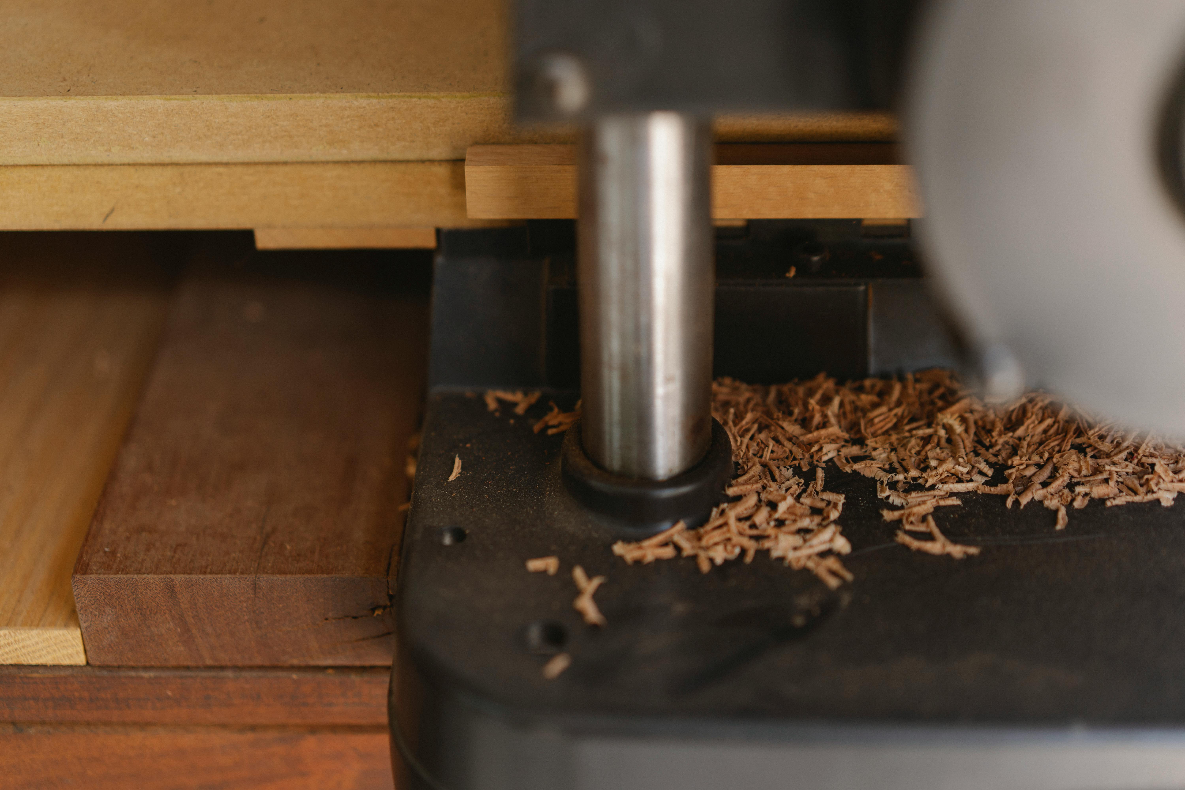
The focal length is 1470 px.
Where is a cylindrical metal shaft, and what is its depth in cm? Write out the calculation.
Pixel: (646, 294)
Opposite edges: (646, 113), (646, 475)
Size in the image = 475 - 113 = 362 px
Real size: about 9.3 cm
Depth = focal length * real size / size in the image = 1470 * 9.3 / 362 = 37.8 cm
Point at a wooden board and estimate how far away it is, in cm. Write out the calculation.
Pixel: (731, 182)
Opposite edges: (465, 179), (912, 182)
Size in the image = sqrt((912 - 465)^2 + (182 - 179)^2) = 447 px
Real size: about 13.7 cm
Depth = focal length * real size / size in the image = 1470 * 13.7 / 447 = 45.1 cm
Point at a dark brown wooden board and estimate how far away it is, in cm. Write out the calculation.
Pixel: (262, 469)
Opposite edges: (187, 665), (347, 252)
Size in the image = sqrt((347 - 187)^2 + (665 - 252)^2) = 443 px
Real size: about 14.9 cm
Depth = focal length * real size / size in the image = 1470 * 14.9 / 443 = 49.4 cm
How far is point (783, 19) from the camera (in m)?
0.327
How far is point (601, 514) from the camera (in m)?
0.407
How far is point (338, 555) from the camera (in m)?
0.453
